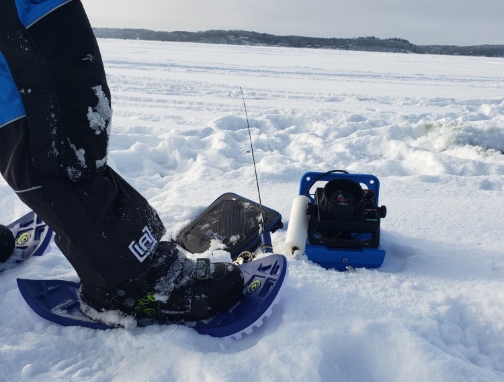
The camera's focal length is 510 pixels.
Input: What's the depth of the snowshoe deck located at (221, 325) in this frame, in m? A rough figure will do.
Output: 0.92 m
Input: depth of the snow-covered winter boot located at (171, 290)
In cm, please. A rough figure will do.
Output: 94 cm
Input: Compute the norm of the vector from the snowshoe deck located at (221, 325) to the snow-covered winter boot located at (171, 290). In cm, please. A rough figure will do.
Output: 11 cm
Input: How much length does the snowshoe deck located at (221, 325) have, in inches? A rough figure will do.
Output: 19 in
